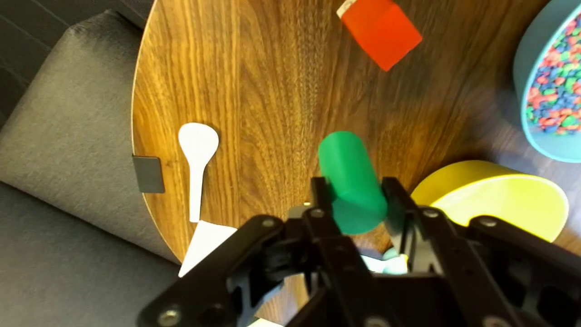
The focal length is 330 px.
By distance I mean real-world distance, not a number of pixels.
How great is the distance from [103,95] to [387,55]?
0.999 m

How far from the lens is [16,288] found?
1067 mm

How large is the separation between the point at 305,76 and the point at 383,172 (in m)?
0.150

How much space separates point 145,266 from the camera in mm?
1385

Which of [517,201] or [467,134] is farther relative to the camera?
[517,201]

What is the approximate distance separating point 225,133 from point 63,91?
88.6 centimetres

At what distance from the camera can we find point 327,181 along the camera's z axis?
165 mm

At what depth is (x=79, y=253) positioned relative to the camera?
122.1 cm

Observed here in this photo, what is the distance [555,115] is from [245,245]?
330mm

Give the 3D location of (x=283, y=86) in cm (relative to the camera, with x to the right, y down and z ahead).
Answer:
(-0.9, -7.3, 31.1)

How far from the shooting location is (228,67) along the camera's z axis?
0.297 m

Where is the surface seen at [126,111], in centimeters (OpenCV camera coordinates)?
(-50.8, -16.5, 101.9)

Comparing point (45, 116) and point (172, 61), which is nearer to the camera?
point (172, 61)

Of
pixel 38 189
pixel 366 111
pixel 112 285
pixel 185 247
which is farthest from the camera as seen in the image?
pixel 112 285

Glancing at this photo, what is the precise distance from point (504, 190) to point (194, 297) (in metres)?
0.404

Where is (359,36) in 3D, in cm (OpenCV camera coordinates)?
(4.0, -7.8, 20.1)

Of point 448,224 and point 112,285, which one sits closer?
point 448,224

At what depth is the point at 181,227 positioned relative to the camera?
0.416 meters

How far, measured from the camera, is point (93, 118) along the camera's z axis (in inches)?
40.10

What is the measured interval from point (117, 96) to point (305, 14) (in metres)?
0.895

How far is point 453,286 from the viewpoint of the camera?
81 mm

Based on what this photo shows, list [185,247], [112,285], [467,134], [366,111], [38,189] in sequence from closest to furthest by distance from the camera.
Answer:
[366,111], [467,134], [185,247], [38,189], [112,285]

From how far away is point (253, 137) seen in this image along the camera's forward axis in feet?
1.124
